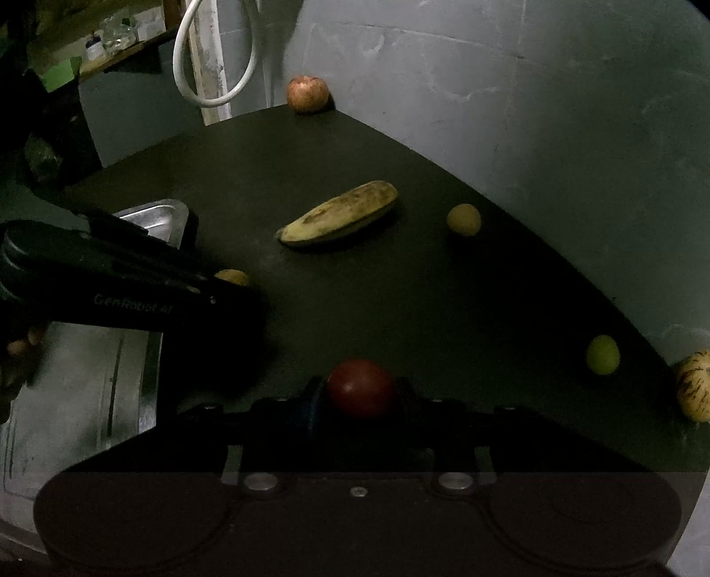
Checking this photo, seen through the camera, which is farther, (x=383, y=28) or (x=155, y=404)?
(x=383, y=28)

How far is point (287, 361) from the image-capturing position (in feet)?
0.604

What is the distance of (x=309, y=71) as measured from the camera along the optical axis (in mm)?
457

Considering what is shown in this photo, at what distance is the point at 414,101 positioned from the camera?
0.317m

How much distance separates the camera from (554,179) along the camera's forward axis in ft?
0.746

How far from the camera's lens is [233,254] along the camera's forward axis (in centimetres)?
23.8

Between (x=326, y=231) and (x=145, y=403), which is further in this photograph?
(x=326, y=231)

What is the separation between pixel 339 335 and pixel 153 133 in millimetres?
1106

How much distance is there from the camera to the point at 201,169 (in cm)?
32.7

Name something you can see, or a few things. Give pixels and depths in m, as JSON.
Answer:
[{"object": "red tomato", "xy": [361, 386], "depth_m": 0.134}]

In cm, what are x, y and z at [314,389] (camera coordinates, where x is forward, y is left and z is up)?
(12.3, 1.7, -3.2)

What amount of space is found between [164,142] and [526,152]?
0.476 meters

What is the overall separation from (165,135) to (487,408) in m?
1.196

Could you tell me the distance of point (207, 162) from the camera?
339mm

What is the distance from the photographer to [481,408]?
0.548ft

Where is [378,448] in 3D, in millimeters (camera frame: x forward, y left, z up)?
(154, -9, -71)

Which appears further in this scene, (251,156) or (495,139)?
(251,156)

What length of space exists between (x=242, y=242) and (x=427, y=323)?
6.07 inches
